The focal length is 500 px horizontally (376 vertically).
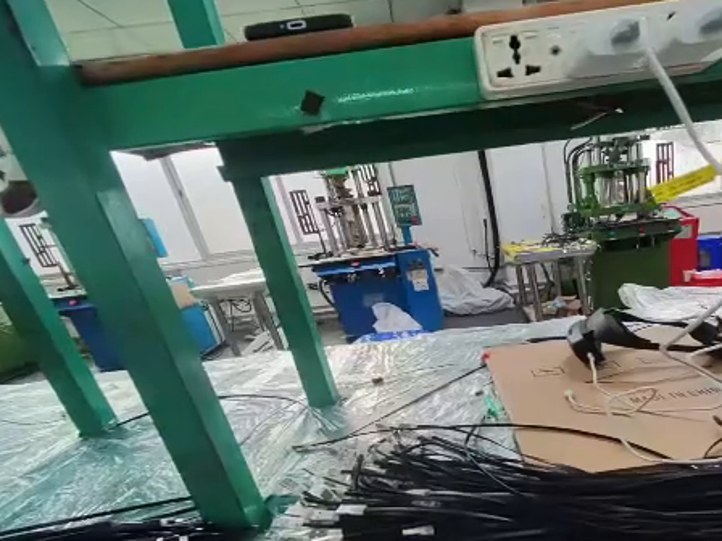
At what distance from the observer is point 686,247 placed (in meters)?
3.376

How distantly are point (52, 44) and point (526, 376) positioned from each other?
0.714 meters

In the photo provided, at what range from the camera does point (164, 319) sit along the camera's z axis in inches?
17.74

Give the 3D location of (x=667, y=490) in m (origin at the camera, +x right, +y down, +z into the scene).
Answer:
(0.274, 0.262, 0.368)

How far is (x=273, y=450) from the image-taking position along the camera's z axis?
0.682 metres

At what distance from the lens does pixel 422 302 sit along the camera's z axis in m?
3.692

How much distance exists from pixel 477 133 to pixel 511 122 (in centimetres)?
4.3

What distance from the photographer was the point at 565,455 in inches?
18.79

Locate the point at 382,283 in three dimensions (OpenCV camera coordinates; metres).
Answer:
(0.184, 0.153, 3.900)

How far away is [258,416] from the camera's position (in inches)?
33.25

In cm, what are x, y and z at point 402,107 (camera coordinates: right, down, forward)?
(3.6, -15.6, 41.5)

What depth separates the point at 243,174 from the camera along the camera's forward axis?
74.2cm

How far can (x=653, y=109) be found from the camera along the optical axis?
1.931ft

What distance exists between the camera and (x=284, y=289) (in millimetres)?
778
